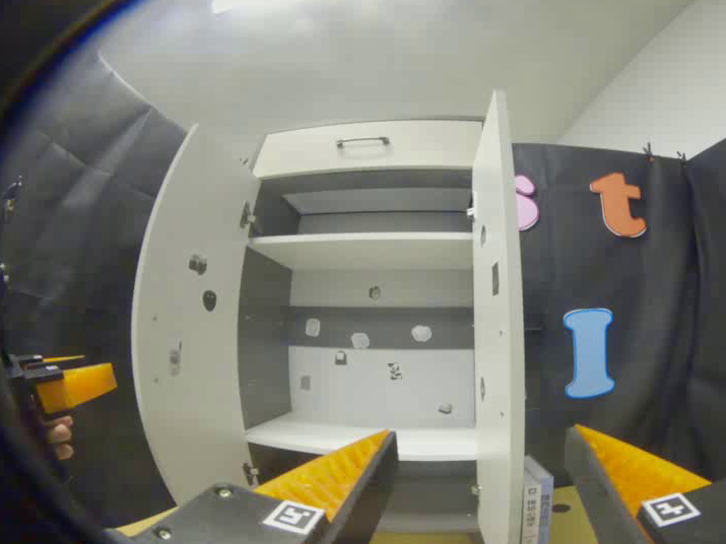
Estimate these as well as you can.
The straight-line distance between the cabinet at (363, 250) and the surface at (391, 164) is 8.5 inches.
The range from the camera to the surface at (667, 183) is 29.0 inches.
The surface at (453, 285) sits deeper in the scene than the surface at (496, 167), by 18.7 inches.
